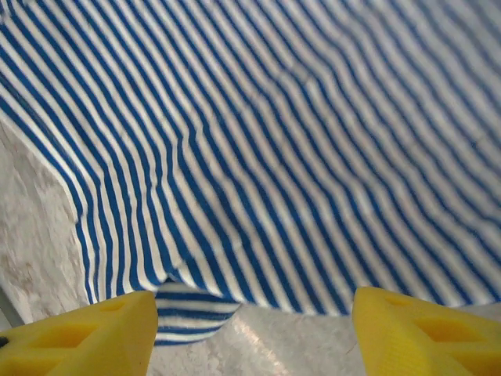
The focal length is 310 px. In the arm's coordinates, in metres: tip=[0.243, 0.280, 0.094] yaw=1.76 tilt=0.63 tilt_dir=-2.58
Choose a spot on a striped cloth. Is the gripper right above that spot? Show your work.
Striped cloth: at (284, 154)
Where the gripper would land: (288, 273)
Offset right in the picture ≈ 0.000 m
Offset up in the picture ≈ 0.064 m
Picture right, in the arm's axes = (cos(yaw), sin(yaw)) = (cos(1.76), sin(1.76)) = (-0.188, 0.982)
Picture up, in the arm's axes = (-sin(yaw), cos(yaw)) = (-0.982, -0.188)
Move = offset right * picture right + offset up * picture up = 0.000 * (-0.188, 0.982) + 0.064 * (-0.982, -0.188) = (-0.063, -0.012) m
Target = tip + move = (0.243, 0.280) + (-0.063, -0.012) = (0.180, 0.268) m
Length of the move = sqrt((-0.063)^2 + (-0.012)^2) = 0.064 m
Lined up (within 0.02 m)? 0.064 >= 0.02, so no
